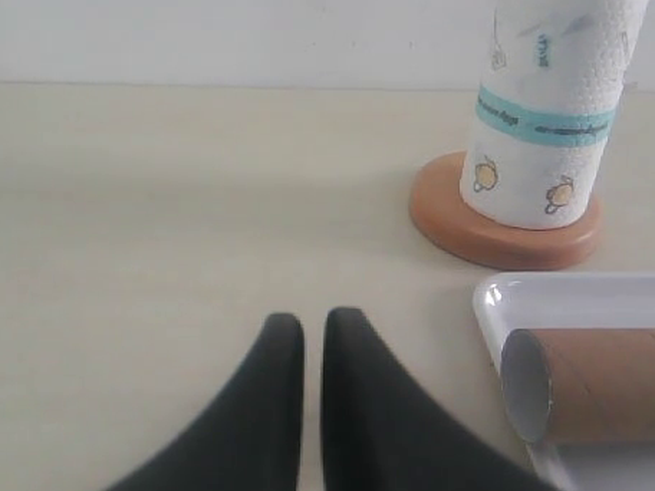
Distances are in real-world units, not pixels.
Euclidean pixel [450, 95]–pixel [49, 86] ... 382 millimetres
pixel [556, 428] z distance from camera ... 305 millimetres
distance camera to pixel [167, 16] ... 625 millimetres
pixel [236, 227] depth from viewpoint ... 478 millimetres
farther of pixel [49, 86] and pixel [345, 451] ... Pixel [49, 86]
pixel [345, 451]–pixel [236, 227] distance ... 392 millimetres
